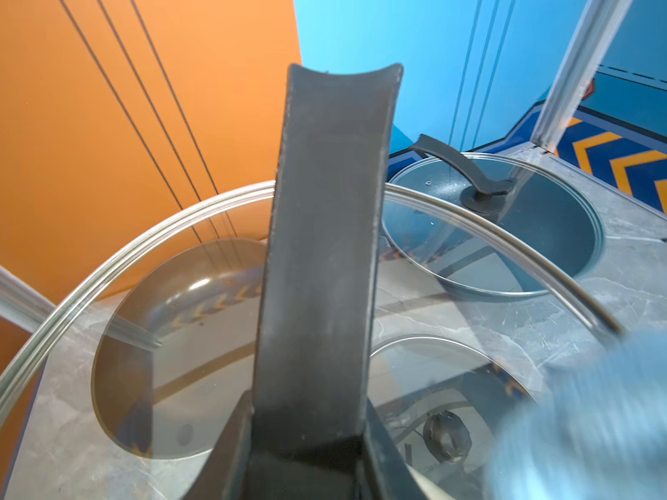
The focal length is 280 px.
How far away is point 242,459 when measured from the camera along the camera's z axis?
6.9 cm

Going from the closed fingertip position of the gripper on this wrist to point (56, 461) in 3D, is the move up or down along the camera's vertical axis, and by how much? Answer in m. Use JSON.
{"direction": "down", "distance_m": 0.236}

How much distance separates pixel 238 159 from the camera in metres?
0.491

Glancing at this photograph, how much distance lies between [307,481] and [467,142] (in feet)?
2.503

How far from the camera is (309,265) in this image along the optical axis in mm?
77

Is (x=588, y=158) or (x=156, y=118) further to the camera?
(x=588, y=158)

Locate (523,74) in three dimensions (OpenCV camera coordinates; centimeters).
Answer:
(39.8, -35.0, 63.5)

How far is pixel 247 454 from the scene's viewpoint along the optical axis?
0.241ft

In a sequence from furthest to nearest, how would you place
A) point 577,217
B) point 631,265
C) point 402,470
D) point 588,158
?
1. point 588,158
2. point 631,265
3. point 577,217
4. point 402,470

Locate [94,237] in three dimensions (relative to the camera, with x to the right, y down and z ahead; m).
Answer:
(-0.442, -0.022, 0.470)

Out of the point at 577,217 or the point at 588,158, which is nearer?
the point at 577,217

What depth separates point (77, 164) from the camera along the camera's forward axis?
0.390 metres

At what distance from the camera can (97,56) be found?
327 mm

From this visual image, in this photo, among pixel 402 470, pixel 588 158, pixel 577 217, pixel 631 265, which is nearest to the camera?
pixel 402 470

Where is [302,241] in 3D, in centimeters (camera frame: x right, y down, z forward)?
(-0.9, -0.2, 7.8)

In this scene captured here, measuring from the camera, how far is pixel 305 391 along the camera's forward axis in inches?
2.89

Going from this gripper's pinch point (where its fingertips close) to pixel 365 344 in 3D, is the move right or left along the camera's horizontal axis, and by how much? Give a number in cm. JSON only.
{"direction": "right", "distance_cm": 1.8}

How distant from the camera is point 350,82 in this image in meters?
0.086

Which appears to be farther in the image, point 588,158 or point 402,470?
point 588,158

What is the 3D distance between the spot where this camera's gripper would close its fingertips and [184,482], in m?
0.386

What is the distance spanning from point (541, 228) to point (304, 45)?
18.74 inches

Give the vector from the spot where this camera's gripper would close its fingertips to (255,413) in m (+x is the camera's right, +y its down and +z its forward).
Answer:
(-0.011, -0.008, -0.022)

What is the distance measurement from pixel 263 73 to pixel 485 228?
1.317 feet

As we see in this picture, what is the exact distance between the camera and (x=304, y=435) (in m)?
0.072

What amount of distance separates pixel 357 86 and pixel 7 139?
52.8 centimetres

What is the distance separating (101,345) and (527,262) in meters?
0.502

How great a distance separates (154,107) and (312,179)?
442mm
